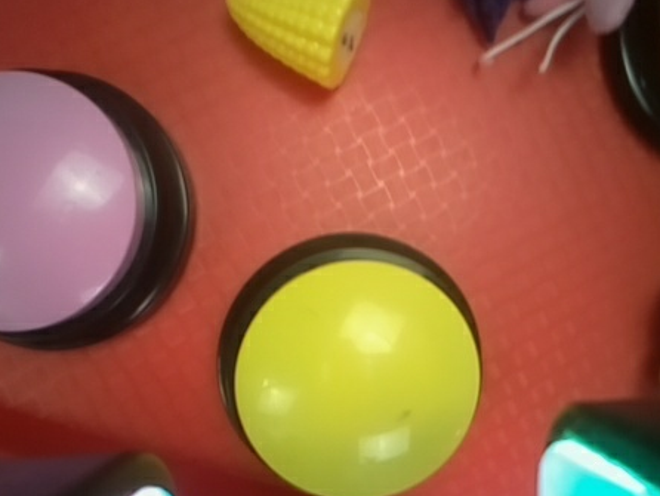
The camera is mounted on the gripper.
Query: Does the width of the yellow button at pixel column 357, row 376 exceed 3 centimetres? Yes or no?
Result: Yes.
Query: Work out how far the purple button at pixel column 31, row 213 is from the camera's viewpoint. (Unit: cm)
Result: 12.2
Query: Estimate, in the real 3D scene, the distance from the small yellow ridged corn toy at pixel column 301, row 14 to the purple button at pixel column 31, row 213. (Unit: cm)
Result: 9.1
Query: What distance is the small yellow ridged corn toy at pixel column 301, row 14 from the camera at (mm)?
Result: 134
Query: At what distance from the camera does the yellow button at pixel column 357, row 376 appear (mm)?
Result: 135
